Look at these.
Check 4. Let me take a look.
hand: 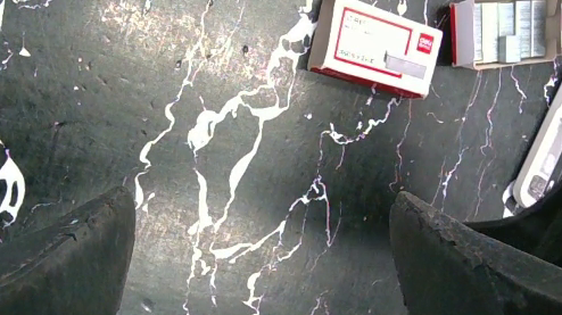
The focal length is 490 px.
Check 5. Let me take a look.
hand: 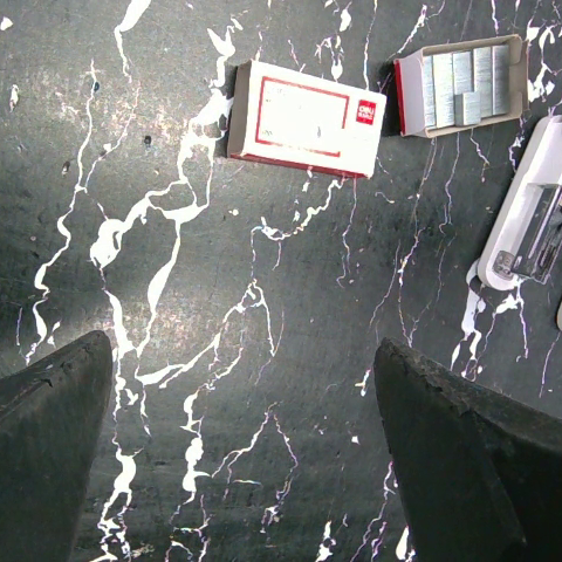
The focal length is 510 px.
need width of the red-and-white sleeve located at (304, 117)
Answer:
38mm
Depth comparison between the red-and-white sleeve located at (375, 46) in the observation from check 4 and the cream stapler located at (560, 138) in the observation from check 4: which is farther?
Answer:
The cream stapler
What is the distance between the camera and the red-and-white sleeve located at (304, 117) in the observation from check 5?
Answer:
215mm
